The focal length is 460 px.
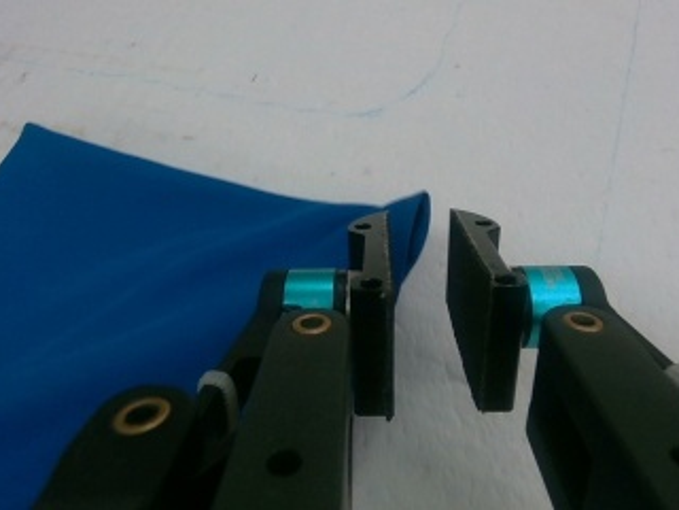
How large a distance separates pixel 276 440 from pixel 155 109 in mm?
190

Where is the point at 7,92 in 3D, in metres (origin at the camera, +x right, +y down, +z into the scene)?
(-0.160, -0.078, 0.233)

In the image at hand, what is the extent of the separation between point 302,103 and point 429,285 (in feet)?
0.318

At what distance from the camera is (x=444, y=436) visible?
120mm

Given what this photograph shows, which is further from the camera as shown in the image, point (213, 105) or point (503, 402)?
point (213, 105)

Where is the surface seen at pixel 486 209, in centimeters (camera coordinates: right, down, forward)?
(4.9, -1.5, 15.0)

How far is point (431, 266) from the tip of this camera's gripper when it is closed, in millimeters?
35

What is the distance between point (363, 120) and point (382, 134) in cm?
1.1

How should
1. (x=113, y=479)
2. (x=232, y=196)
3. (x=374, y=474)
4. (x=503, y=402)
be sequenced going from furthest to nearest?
1. (x=232, y=196)
2. (x=374, y=474)
3. (x=503, y=402)
4. (x=113, y=479)

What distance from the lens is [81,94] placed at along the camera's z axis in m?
0.221

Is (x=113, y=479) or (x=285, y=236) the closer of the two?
(x=113, y=479)

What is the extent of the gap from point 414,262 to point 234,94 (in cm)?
11.3

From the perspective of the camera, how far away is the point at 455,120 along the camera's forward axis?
0.170 m

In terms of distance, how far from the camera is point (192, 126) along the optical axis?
196mm

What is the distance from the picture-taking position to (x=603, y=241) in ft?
0.447

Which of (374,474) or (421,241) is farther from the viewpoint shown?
(421,241)

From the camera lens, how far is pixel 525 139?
16.0cm

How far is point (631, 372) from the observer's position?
59 millimetres

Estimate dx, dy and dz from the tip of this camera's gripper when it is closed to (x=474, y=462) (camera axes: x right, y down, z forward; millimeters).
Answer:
(18, 45, 4)

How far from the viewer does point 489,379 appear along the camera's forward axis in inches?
3.36

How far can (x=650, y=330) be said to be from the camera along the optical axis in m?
0.121

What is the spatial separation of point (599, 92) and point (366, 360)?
145 millimetres

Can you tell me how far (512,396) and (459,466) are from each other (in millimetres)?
39

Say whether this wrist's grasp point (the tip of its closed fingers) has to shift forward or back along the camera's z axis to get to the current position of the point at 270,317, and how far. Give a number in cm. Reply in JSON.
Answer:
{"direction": "back", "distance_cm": 2.6}

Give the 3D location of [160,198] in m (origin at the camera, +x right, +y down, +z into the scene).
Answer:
(-0.065, -0.021, 0.173)

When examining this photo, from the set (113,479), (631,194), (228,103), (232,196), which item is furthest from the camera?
(228,103)

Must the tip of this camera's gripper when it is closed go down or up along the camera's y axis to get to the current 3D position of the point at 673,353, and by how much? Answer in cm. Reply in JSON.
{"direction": "down", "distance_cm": 1.8}
